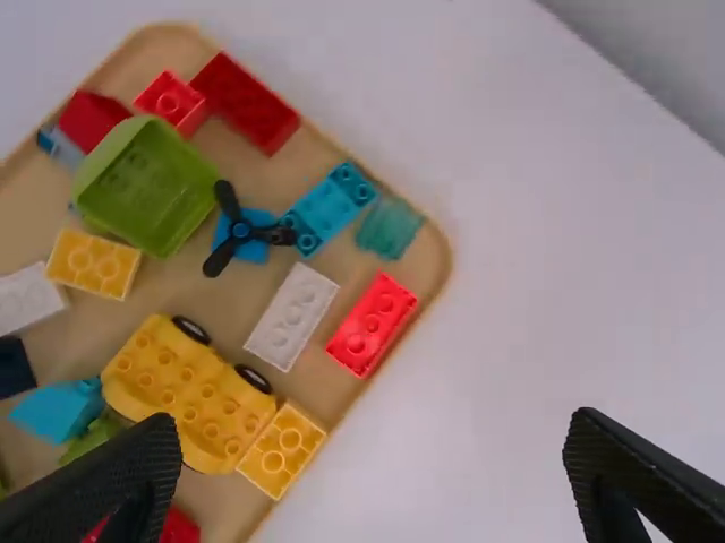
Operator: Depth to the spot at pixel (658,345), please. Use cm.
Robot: 32 centimetres.
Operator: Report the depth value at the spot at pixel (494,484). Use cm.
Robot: 30 centimetres.
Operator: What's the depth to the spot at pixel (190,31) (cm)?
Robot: 29 centimetres.
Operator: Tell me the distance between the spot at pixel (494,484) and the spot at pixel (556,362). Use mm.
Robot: 93 millimetres.
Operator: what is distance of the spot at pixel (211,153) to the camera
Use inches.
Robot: 11 inches.
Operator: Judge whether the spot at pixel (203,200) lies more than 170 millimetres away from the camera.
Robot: Yes.
